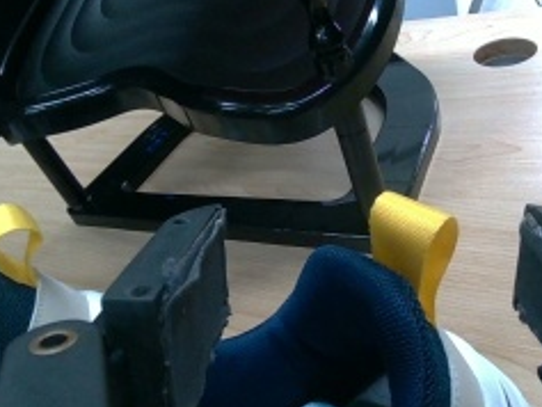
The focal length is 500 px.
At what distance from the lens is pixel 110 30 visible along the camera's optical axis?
0.328 m

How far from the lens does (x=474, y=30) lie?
43.3cm

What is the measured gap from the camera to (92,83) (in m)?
0.295

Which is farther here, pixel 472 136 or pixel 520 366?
pixel 472 136

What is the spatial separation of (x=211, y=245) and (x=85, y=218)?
0.328m

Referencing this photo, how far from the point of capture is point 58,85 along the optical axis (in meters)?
0.330

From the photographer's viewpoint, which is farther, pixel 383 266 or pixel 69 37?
pixel 69 37

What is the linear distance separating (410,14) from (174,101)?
163.0cm

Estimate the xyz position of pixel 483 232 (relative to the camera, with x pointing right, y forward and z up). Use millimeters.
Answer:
(115, 257, -15)

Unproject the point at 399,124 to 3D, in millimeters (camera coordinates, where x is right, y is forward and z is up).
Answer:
(90, 339, 55)

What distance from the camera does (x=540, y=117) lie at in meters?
0.311

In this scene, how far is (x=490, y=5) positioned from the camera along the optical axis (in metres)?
1.904

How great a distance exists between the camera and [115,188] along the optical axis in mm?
403

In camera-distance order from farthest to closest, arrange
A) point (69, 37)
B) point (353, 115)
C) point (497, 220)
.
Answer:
1. point (69, 37)
2. point (497, 220)
3. point (353, 115)

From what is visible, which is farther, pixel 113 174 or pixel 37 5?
pixel 113 174

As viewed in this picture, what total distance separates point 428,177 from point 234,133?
0.138 meters

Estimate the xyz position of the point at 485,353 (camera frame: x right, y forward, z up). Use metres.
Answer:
(0.094, 0.207, -0.066)

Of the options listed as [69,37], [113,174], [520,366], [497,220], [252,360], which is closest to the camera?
[252,360]

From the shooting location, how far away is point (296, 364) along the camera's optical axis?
0.161 metres

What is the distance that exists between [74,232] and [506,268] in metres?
0.314

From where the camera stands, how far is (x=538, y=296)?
0.089 meters

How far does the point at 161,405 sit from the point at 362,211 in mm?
203

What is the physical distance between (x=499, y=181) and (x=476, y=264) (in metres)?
0.065
